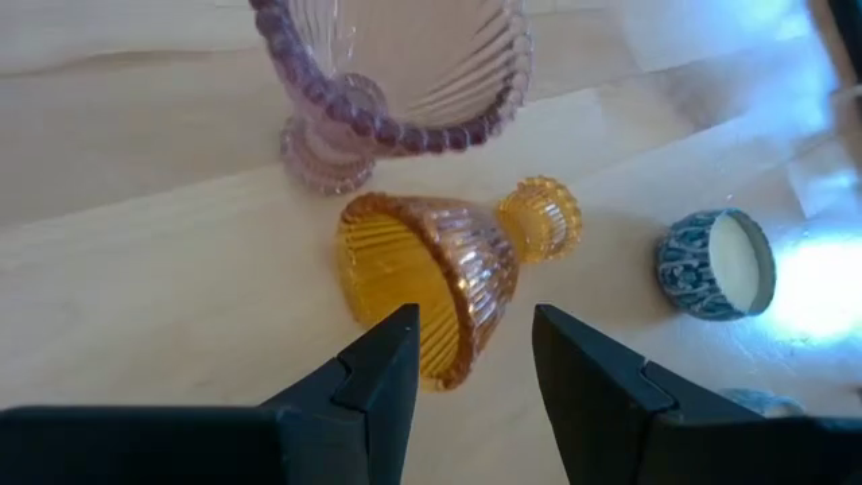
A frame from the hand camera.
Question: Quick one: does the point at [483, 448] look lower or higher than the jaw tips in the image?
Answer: lower

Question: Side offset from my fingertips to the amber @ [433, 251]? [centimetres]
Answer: 1.1 left

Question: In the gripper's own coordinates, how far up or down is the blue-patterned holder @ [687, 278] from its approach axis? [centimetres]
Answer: 3.8 down

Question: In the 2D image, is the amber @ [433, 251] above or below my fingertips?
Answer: above

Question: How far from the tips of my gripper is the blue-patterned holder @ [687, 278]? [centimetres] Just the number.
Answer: 17.2

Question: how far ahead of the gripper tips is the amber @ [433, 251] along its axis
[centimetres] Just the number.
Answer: 2.0

